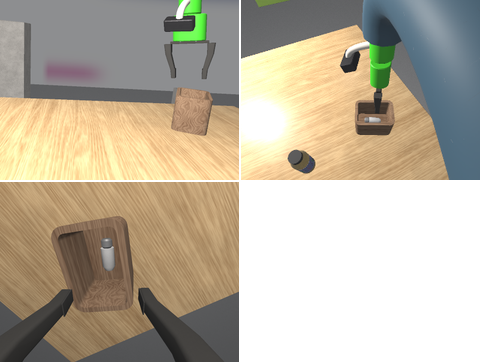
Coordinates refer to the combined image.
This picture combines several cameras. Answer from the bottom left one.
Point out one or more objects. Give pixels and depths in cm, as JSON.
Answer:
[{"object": "bin", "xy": [88, 264], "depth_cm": 22.3}, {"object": "plug", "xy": [107, 254], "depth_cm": 20.3}]

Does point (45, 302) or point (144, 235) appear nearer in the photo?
point (144, 235)

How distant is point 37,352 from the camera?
6.201 ft

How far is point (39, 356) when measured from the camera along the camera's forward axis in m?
1.923

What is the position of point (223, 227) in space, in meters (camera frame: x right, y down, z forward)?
(0.150, -0.064, 0.194)

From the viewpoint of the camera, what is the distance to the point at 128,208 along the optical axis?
197 millimetres

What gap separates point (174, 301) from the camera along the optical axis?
252 millimetres

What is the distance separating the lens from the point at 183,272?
22.7cm

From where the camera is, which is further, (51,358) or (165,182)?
(51,358)

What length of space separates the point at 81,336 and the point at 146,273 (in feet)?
0.700

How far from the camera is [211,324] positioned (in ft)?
4.632

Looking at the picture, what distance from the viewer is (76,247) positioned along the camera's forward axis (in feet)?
0.606

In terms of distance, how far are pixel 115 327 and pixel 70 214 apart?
0.765 ft

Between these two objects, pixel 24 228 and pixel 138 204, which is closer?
pixel 138 204

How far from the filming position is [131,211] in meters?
0.198

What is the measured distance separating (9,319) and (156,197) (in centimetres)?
216.8

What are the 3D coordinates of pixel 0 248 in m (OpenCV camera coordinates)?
(-0.215, -0.041, 0.244)

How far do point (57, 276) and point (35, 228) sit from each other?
0.089 m
